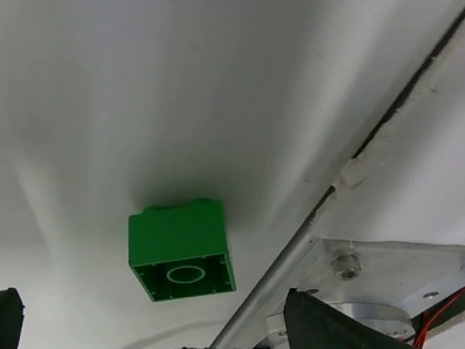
Cutting the print down the middle and keeping only the right piece, would you still have most of the metal base plate at <403, 276>?

yes

Which side edge of the frame is the metal base plate at <403, 276> farthest from: left or right?

left

